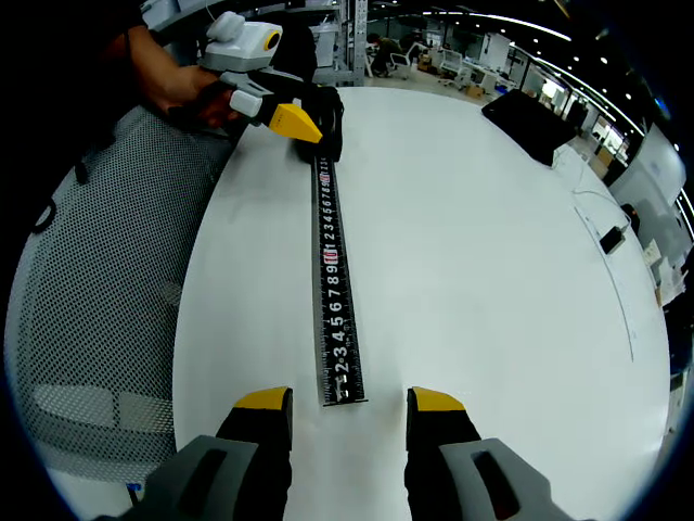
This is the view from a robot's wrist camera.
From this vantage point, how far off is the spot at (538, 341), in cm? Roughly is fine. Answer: 15 cm
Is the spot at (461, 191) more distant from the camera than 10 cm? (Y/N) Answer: Y
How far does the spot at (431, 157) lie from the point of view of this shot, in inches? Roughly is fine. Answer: 10 in
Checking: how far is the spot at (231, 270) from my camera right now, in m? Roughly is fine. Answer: 0.17 m
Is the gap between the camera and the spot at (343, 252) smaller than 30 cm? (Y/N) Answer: Y
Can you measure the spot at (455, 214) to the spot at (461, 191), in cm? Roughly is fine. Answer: 4 cm
